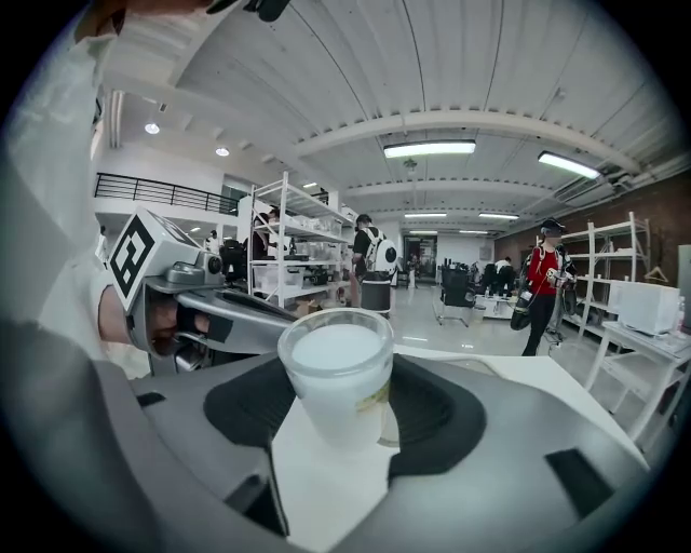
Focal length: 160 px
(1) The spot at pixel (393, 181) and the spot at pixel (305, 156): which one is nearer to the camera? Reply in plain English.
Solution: The spot at pixel (305, 156) is nearer.
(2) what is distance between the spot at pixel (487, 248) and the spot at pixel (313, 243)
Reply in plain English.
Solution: About 5.92 meters apart.
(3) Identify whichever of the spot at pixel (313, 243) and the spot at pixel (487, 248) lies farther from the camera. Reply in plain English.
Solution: The spot at pixel (487, 248) is the farther one.
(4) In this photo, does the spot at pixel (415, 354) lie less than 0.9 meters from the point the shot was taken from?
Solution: Yes.
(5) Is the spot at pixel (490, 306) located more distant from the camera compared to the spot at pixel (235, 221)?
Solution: No.
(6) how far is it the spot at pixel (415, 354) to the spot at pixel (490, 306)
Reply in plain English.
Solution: They're about 3.52 meters apart.
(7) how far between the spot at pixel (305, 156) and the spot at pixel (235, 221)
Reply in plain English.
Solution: 6.67 meters
